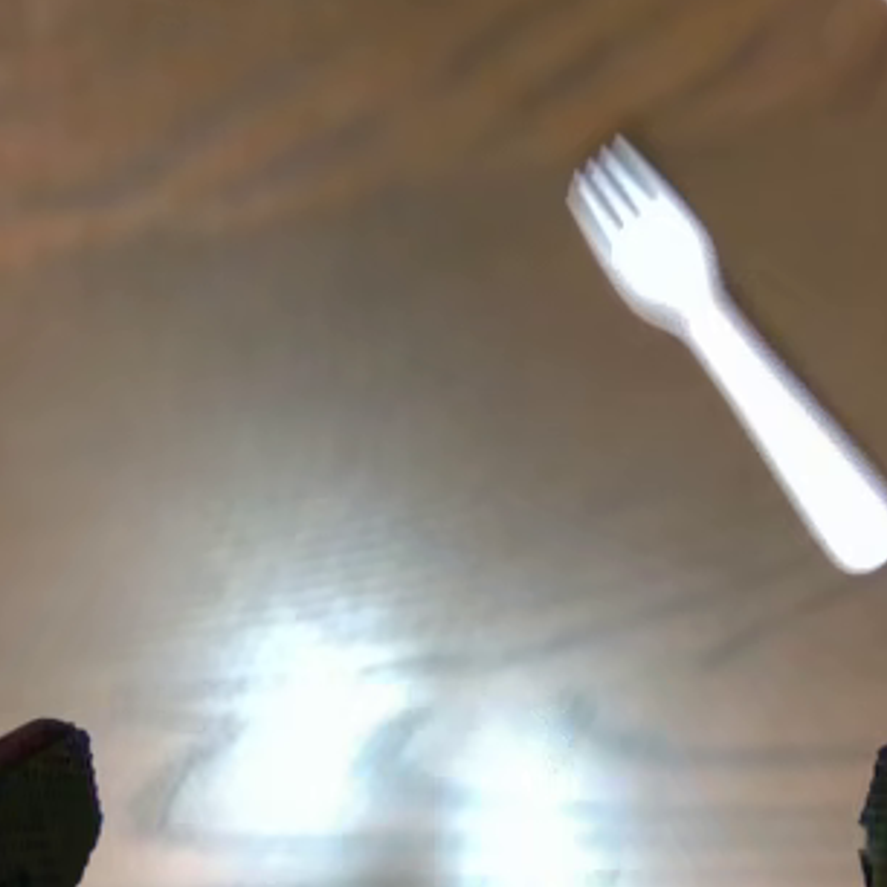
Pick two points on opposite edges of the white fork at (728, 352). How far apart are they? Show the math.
Real size: about 16.2 cm
Opposite edges: (590, 161), (880, 564)
Size in the image = sqrt((880 - 590)^2 + (564 - 161)^2) = 496 px
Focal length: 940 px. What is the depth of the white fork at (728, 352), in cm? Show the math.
Distance from the camera = focal length * real size / size in the image = 940 * 16.2 / 496 = 30.7 cm
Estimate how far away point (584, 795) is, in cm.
34.4
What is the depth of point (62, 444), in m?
0.325
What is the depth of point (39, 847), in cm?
8.7
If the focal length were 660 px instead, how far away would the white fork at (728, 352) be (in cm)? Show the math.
Distance from the camera = focal length * real size / size in the image = 660 * 16.2 / 496 = 21.6 cm
